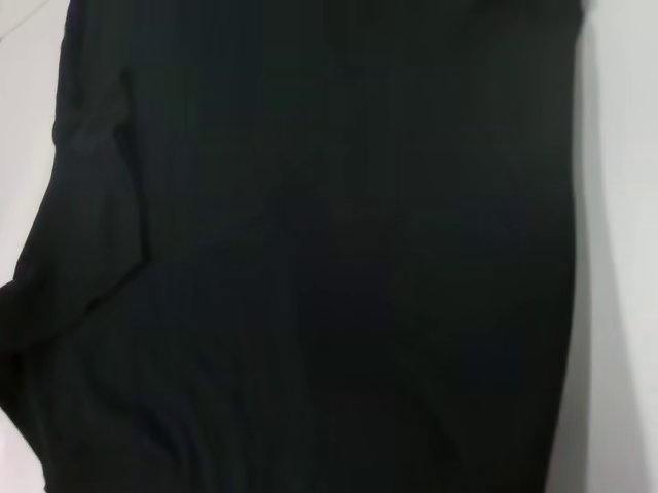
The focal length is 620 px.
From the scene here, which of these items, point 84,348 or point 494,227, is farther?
point 84,348

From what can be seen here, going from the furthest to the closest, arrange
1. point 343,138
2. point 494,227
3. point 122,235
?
point 122,235 > point 343,138 > point 494,227

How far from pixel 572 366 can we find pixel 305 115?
7.15 inches

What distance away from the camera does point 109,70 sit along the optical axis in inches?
19.58

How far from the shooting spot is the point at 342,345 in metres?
0.285

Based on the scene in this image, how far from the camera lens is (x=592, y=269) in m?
0.225

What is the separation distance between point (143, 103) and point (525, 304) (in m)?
0.321

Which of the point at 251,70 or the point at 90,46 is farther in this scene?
the point at 90,46

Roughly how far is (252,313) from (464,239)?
0.127 metres

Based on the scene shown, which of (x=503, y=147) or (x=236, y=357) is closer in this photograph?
(x=503, y=147)

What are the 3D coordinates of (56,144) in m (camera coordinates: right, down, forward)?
(-0.241, -0.090, 0.543)

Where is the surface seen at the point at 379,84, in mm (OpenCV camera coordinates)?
(21, -78, 297)

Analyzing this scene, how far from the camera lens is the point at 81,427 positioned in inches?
16.34

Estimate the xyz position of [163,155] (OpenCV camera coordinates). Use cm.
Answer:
(-11.3, -6.1, 41.2)

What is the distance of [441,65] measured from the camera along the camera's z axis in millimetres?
275

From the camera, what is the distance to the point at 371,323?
0.905 ft

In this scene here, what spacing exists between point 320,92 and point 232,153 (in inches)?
2.75

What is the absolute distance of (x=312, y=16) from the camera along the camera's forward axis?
1.103 ft

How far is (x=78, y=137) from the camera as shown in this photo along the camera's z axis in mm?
510

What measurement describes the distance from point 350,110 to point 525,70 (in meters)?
0.089

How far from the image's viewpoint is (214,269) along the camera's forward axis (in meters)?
0.354

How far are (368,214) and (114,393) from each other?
0.716 feet

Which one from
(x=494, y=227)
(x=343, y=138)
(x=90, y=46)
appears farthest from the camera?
(x=90, y=46)
